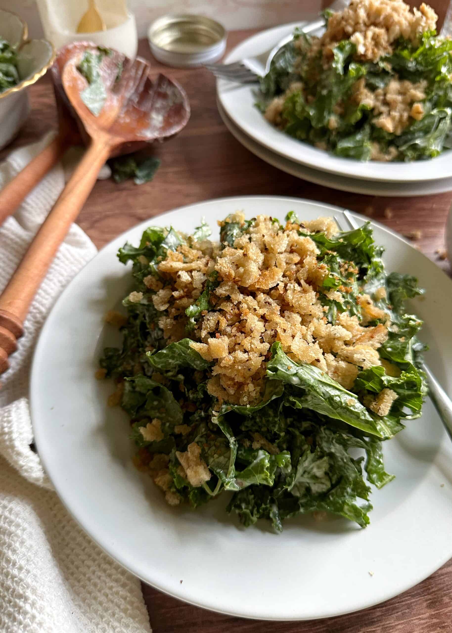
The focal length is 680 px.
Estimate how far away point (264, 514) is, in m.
0.357
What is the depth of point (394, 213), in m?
0.506
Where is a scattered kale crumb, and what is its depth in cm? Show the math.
Pixel: (134, 168)
Opposite edges: (111, 169), (159, 166)
Span in pixels = √((159 - 111)² + (169 - 166)²) = 48 px
True span ≈ 3.8 cm
Distance from the camera = focal length × true span / span in pixels = 680 × 3.8 / 48 = 53.8 cm
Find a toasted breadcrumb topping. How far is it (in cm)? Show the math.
Pixel: (266, 309)
Opposite edges: (160, 273), (386, 337)
Span in pixels = √((386 - 160)² + (337 - 273)²) = 235 px
True span ≈ 12.8 cm
Distance from the camera = focal length × true span / span in pixels = 680 × 12.8 / 235 = 37.0 cm
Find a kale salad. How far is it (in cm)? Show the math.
Pixel: (266, 366)
Opposite edges: (120, 257), (390, 475)
Span in pixels = √((390 - 120)² + (475 - 257)²) = 347 px
True span ≈ 18.8 cm
Distance from the camera = focal length × true span / span in pixels = 680 × 18.8 / 347 = 36.8 cm
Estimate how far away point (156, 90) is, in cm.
53.8
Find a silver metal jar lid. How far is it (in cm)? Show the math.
Pixel: (187, 40)
Opposite edges: (148, 38), (225, 41)
Span in pixels = √((225 - 148)² + (41 - 38)²) = 77 px
True span ≈ 7.5 cm
Distance from the camera = focal length × true span / span in pixels = 680 × 7.5 / 77 = 66.2 cm
